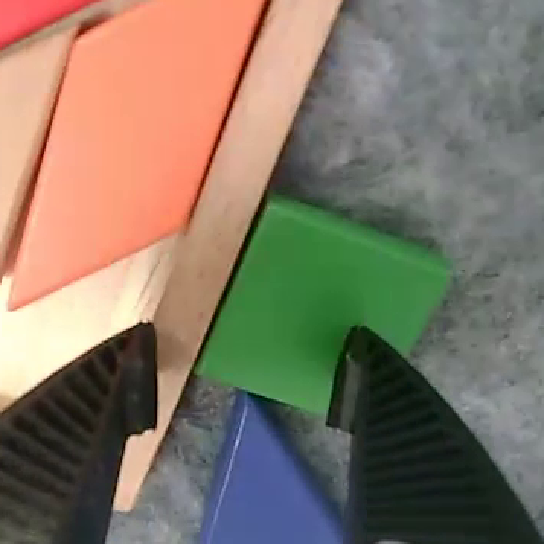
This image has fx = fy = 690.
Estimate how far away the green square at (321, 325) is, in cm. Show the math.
Actual span ~ 3.5 cm
Endpoints: (289, 404), (364, 224)
Span in the image = sqrt((364 - 289)**2 + (404 - 224)**2) = 195 px
Depth = focal length * actual span / span in the image = 690 * 3.5 / 195 = 12.4 cm
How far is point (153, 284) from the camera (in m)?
0.126
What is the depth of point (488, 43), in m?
0.113
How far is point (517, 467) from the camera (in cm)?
14.1
